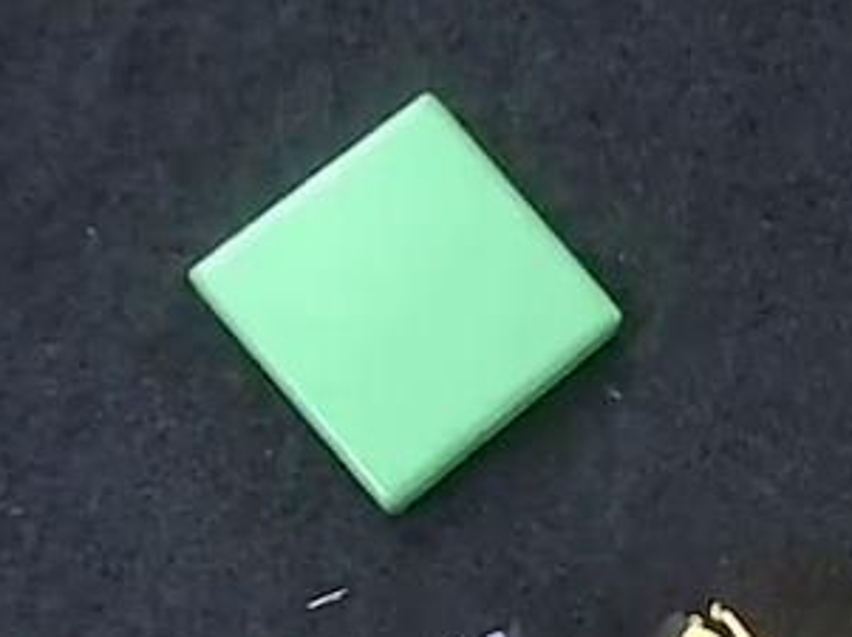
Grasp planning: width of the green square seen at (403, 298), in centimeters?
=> ~3.4 cm.
